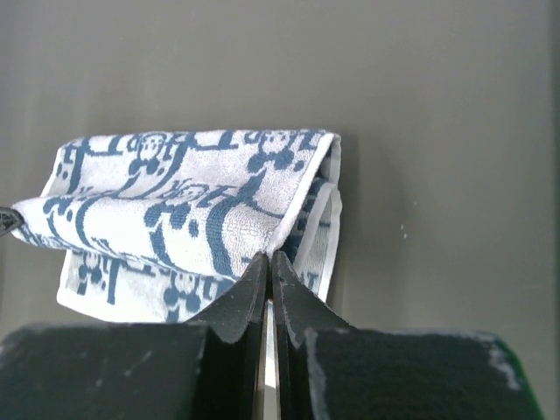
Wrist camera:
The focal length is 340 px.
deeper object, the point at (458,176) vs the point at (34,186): point at (34,186)
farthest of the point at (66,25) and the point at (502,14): point at (66,25)
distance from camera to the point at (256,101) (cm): 25.1
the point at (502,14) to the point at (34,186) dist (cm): 44.4
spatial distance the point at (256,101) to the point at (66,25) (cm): 29.4
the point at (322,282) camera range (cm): 19.9
